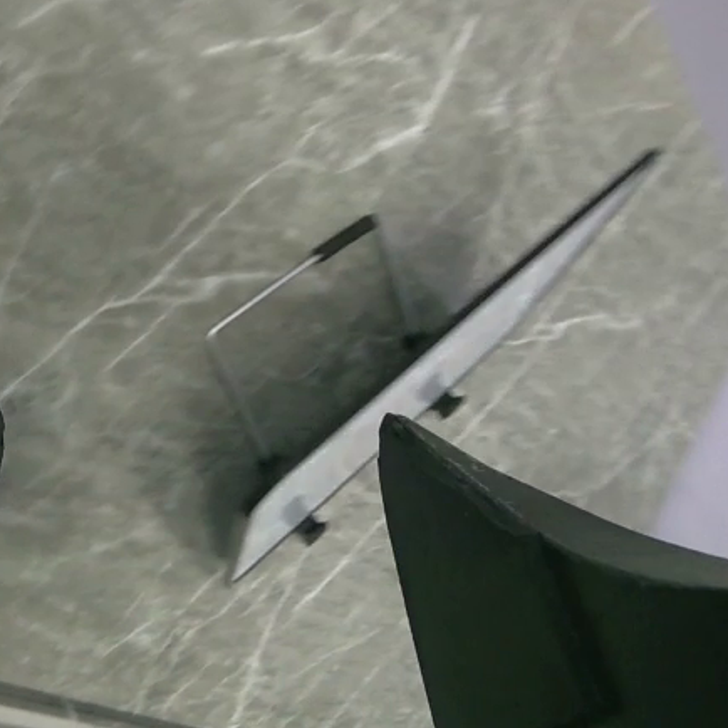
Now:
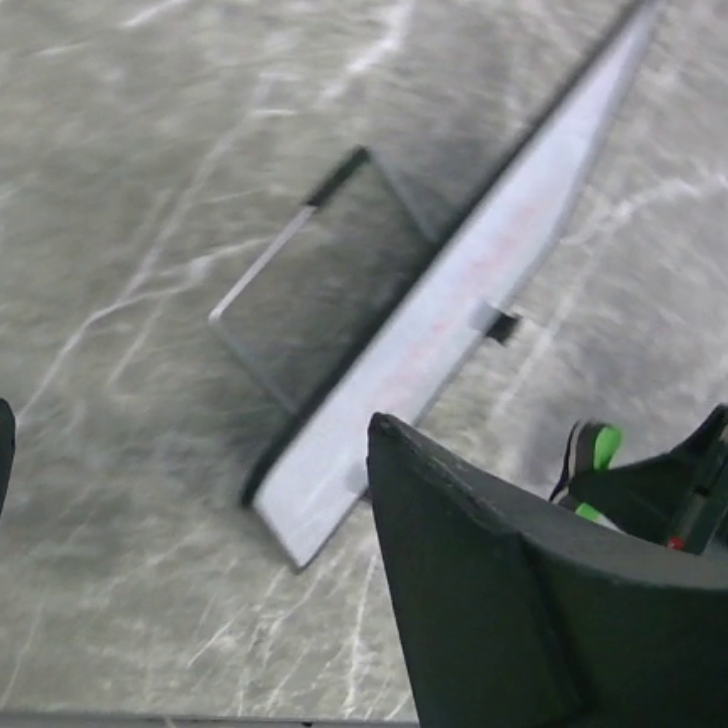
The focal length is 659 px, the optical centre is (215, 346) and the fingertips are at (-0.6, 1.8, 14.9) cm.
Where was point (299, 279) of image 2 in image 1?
[290, 318]
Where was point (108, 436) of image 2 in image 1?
[89, 421]
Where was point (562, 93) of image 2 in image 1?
[566, 225]
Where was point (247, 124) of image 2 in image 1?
[282, 169]
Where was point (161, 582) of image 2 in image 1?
[100, 570]
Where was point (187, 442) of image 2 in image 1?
[157, 442]
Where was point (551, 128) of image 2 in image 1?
[548, 251]
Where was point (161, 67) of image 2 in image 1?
[225, 97]
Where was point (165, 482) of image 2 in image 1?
[128, 475]
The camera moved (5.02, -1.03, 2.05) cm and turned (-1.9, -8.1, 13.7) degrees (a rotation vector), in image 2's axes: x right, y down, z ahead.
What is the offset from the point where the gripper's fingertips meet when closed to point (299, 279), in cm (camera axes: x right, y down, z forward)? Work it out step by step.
In image 1: (290, 318)
Lens distortion: small
Without the rotation = (290, 318) rotated by (1.9, 8.1, -13.7) degrees = (374, 266)
Shift in x = 374 - 299 = 75 px
Pixels from centre = 374 - 215 = 159 px
Depth = (focal length · move right - pixels from centre · move ahead) / shift = (659 · 5.02 - 159 · 2.05) / 75 = (3308.18 - 325.95) / 75 = 2982.23 / 75 = 39.8 cm
Right of the camera = (x - centre x) · depth / focal length = (299 - 215) · 39.8 / 659 = 5.1 cm
Down from the camera = (y - centre y) · depth / focal length = (279 - 346) · 39.8 / 659 = -4.0 cm
Offset = (right, down, depth) - fingertips = (5.1, -4.0, 39.8) - (-0.6, 1.8, 14.9) = (5.7, -5.8, 24.9) cm
Is that point where the fingertips would close? no
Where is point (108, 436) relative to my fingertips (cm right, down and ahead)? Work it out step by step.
In image 1: (89, 421)
Lens distortion: small
Without the rotation = (89, 421) rotated by (1.9, 8.1, -13.7) degrees = (201, 414)
Shift in x = 201 - 108 = 93 px
Pixels from centre = 201 - 215 = -14 px
Depth = (focal length · move right - pixels from centre · move ahead) / shift = (659 · 5.02 - (-14) · 2.05) / 93 = (3308.18 - (-28.7)) / 93 = 3336.88 / 93 = 35.9 cm
Right of the camera = (x - centre x) · depth / focal length = (108 - 215) · 35.9 / 659 = -5.8 cm
Down from the camera = (y - centre y) · depth / focal length = (436 - 346) · 35.9 / 659 = 4.9 cm
Offset = (right, down, depth) - fingertips = (-5.8, 4.9, 35.9) - (-0.6, 1.8, 14.9) = (-5.2, 3.1, 21.0) cm
Is that point where the fingertips would close? no
